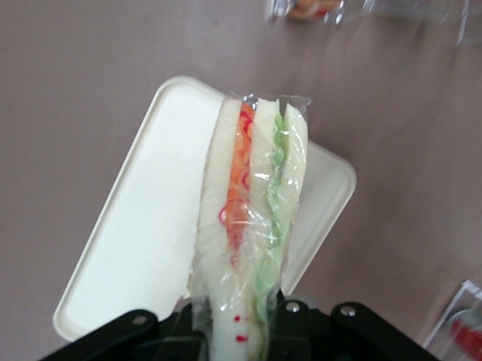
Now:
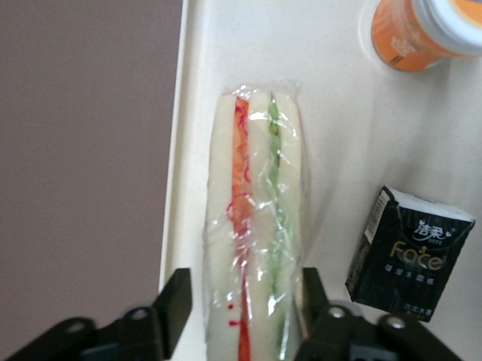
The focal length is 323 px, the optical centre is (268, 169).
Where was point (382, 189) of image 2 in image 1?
hidden
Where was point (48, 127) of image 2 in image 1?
[52, 129]
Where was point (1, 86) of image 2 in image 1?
[30, 98]
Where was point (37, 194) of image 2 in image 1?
[30, 163]
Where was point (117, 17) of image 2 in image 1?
[113, 88]
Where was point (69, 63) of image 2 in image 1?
[77, 101]
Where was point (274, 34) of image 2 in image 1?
[194, 128]
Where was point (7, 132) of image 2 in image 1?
[24, 124]
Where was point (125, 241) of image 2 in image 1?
[76, 204]
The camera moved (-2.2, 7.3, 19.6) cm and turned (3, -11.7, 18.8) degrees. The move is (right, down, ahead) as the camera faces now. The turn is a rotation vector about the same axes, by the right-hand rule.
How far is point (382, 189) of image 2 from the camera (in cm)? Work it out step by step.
Same point in image 1: hidden, so can't triangulate
Depth: about 20.8 cm
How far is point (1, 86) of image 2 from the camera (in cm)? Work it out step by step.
Same point in image 1: (30, 98)
Lens distortion: small
With the camera's turn undone = (30, 98) rotated by (-3, 11.7, -18.8) degrees = (113, 183)
Disparity in x = 113 - 1 = 112 px
Pixels from centre = 113 - 268 = -155 px
Depth = (focal length * move right - pixels from centre * move ahead) / disparity = (323 * (-2.2) - (-155) * 19.6) / 112 = (-710.6 - (-3038)) / 112 = 2327.4 / 112 = 20.8 cm
